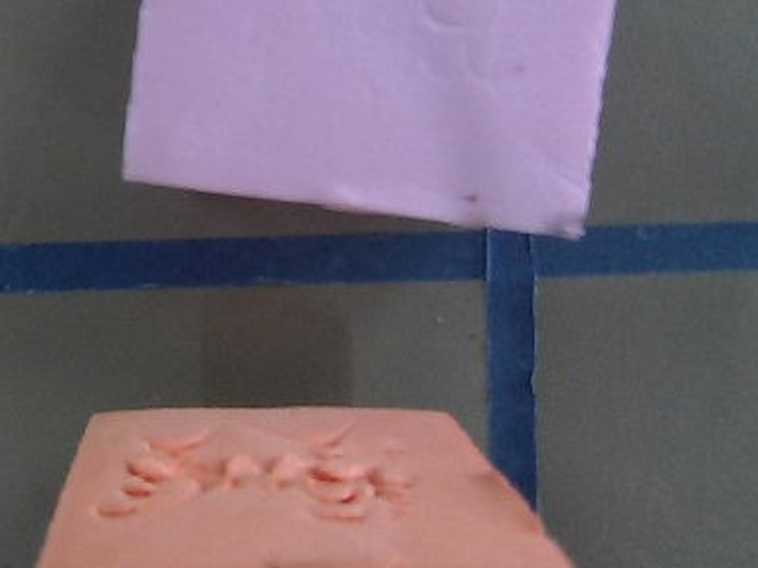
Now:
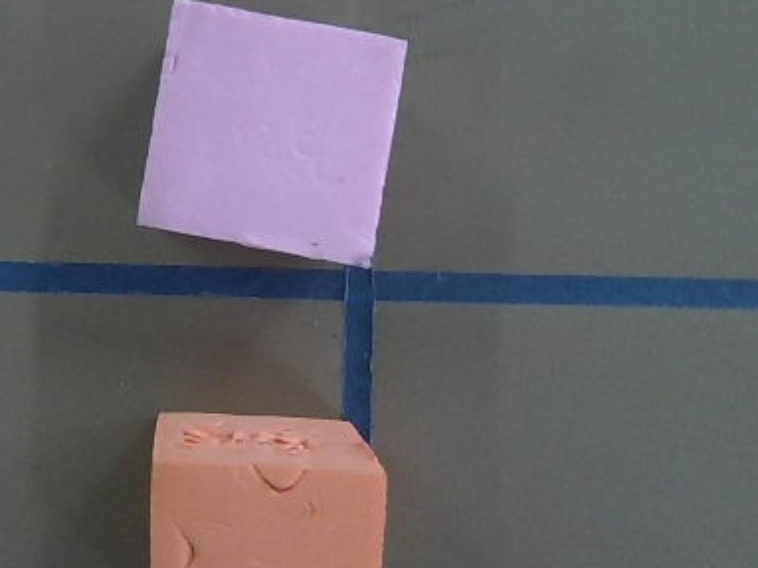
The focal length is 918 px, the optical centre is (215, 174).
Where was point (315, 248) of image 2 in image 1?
[472, 206]
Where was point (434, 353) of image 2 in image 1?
[636, 357]
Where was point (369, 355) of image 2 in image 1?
[530, 366]
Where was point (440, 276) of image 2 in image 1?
[642, 232]
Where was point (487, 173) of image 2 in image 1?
[716, 57]
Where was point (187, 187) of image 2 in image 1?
[216, 101]
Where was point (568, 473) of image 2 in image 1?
out of view
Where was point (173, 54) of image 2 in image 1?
out of view
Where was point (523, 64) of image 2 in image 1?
out of view
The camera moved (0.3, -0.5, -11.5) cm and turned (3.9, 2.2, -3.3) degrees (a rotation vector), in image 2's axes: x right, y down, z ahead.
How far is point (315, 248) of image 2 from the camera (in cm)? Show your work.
Match in image 1: (472, 206)
Lens distortion: small
With the camera's turn undone = (472, 206) rotated by (-3.9, -2.2, 3.3) degrees = (432, 282)
Parallax in x = 432 - 315 = 117 px
Pixels from centre = 432 - 215 = 217 px
Depth = (focal length · move right - pixels from centre · move ahead) / parallax = (918 · 0.3 - 217 · (-11.5)) / 117 = (275.4 - (-2495.5)) / 117 = 2770.9 / 117 = 23.7 cm
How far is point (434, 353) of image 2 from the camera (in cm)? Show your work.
Match in image 1: (636, 357)
Lens distortion: small
With the camera's turn undone = (636, 357) rotated by (-3.9, -2.2, 3.3) degrees = (588, 442)
Parallax in x = 588 - 434 = 154 px
Pixels from centre = 588 - 215 = 373 px
Depth = (focal length · move right - pixels from centre · move ahead) / parallax = (918 · 0.3 - 373 · (-11.5)) / 154 = (275.4 - (-4289.5)) / 154 = 4564.9 / 154 = 29.6 cm
